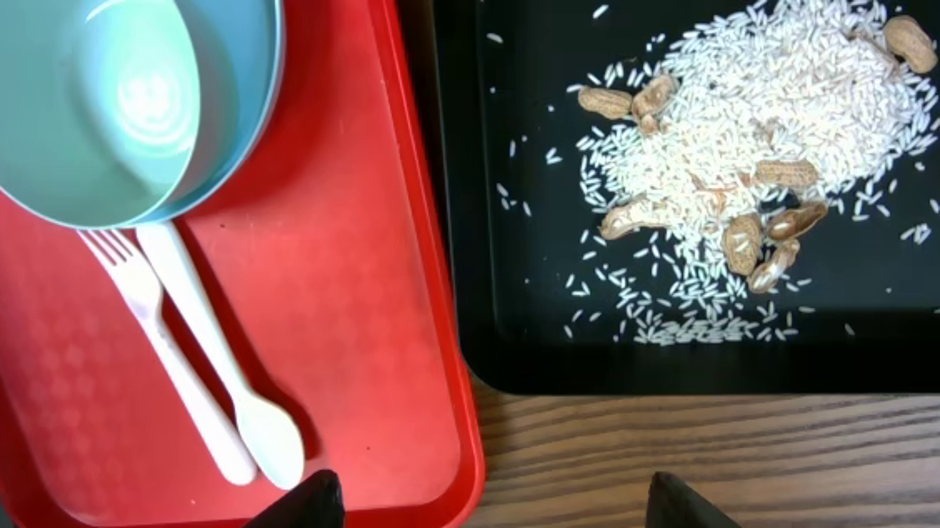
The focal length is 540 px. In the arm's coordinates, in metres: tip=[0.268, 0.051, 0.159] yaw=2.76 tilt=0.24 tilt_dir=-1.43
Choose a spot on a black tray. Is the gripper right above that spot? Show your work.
Black tray: pixel (919, 350)
Where the gripper would land: (538, 297)
Gap right in the image ~ 0.166 m
Gap up in the image ~ -0.017 m
Image right, in the arm's axes = (cos(yaw), sin(yaw)) = (cos(2.76), sin(2.76)) = (-0.928, 0.372)
Image up, in the arm's axes = (-sin(yaw), cos(yaw)) = (-0.372, -0.928)
Move = gap right * image right + gap up * image up = 0.166 * (-0.928, 0.372) + (-0.017) * (-0.372, -0.928) = (-0.148, 0.078) m
New position = tip + move = (0.268, 0.051) + (-0.148, 0.078) = (0.120, 0.129) m
Distance to move = sqrt((-0.148)**2 + 0.078**2) = 0.167 m
Lined up (within 0.02 m)? 0.167 >= 0.02, so no
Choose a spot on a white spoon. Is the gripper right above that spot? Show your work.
White spoon: pixel (270, 433)
Where the gripper would land: (538, 297)
Gap right in the image ~ -0.140 m
Gap up in the image ~ -0.078 m
Image right, in the arm's axes = (cos(yaw), sin(yaw)) = (cos(2.76), sin(2.76)) = (-0.928, 0.372)
Image up, in the arm's axes = (-sin(yaw), cos(yaw)) = (-0.372, -0.928)
Move = gap right * image right + gap up * image up = -0.140 * (-0.928, 0.372) + (-0.078) * (-0.372, -0.928) = (0.159, 0.020) m
New position = tip + move = (0.268, 0.051) + (0.159, 0.020) = (0.427, 0.071) m
Distance to move = sqrt(0.159**2 + 0.020**2) = 0.160 m
Lined up (within 0.02 m)? 0.160 >= 0.02, so no
